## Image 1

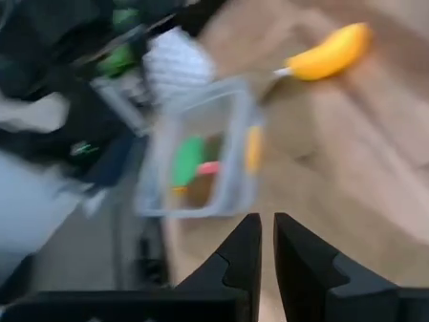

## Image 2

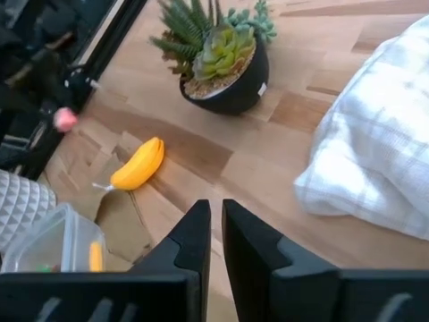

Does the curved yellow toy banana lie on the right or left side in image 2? Left.
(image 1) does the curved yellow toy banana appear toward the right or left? Right.
